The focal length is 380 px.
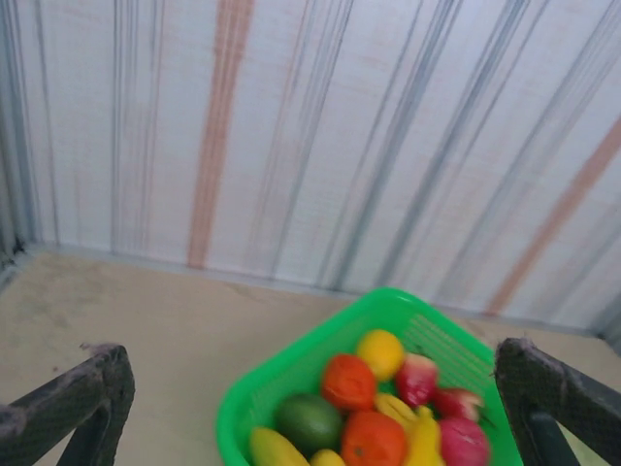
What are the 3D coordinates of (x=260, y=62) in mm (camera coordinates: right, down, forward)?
(-62, -226, 507)

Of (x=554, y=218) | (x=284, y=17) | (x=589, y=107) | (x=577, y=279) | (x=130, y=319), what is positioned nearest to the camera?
(x=284, y=17)

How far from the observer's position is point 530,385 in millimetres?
80

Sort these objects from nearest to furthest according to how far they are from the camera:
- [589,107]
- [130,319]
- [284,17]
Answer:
[284,17] < [130,319] < [589,107]

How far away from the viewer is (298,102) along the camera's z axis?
0.539 metres

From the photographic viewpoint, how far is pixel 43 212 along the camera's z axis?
1.967 ft

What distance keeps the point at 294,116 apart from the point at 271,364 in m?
0.341

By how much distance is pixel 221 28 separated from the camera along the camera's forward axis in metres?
0.482

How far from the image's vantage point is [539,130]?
0.588 m

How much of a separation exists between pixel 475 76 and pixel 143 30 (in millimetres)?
456

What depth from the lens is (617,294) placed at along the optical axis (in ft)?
2.627

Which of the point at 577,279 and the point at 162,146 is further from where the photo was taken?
the point at 577,279

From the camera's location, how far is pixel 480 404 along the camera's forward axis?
1.659 ft

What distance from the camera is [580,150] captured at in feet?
2.009

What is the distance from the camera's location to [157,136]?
54.9cm

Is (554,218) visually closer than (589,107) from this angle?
No

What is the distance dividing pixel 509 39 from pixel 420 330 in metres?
0.431

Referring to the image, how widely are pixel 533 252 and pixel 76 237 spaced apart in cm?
82.7

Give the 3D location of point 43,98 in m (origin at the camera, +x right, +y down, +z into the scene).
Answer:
(-0.359, -0.180, 0.509)

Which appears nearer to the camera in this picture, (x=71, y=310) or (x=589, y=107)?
(x=71, y=310)

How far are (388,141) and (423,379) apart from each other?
0.350 metres

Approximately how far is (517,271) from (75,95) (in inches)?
32.08

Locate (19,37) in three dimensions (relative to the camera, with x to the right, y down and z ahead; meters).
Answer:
(-0.359, -0.242, 0.469)
